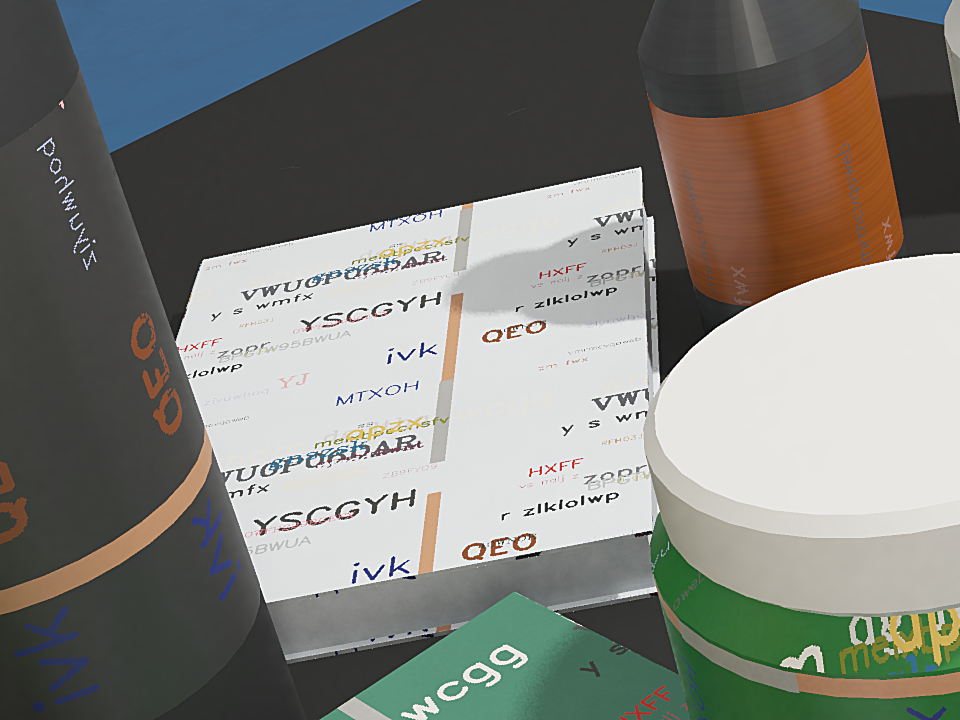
How far from the camera would you say the book at [437, 412] is?
=> 57.5 cm
Checking: how far is the spot at [911, 231] from the book at [437, 412]?
=> 13.9 cm
Find the distance between the spot at [339, 266] and the camera.
=> 66.1 cm
Does the gap between the lens and the spot at [901, 249] exceed 100 cm? True or false?
=> false
Is the spot at [382, 251] more distant from the camera than 150 cm? True or false?
=> false
The spot at [770, 416] or the spot at [54, 431], farther from camera?
=> the spot at [54, 431]
I'd like to know which is nearer the camera: the spot at [911, 231] or the spot at [446, 126].
=> the spot at [911, 231]
